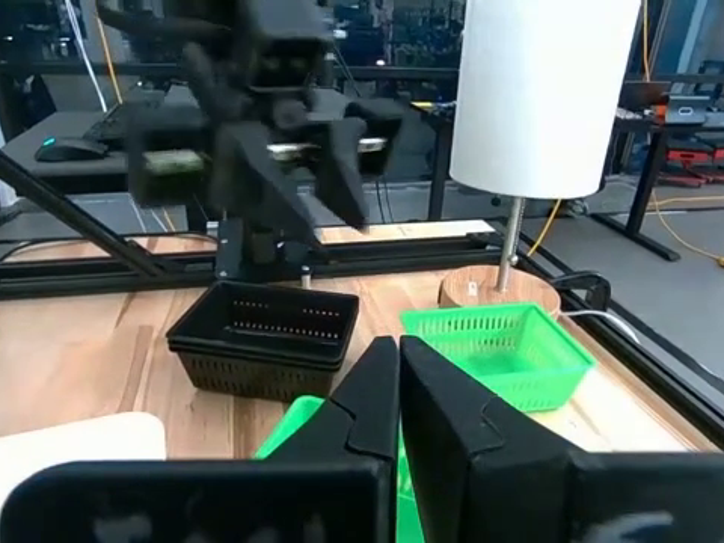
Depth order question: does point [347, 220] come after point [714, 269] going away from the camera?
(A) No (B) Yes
A
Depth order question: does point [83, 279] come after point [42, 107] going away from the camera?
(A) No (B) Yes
A
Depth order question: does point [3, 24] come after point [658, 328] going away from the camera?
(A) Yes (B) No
A
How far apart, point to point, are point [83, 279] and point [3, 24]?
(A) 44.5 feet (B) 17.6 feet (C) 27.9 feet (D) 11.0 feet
D
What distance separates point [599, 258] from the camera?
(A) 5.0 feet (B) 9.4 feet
B
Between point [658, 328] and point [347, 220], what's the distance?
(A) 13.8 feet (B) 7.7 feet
B
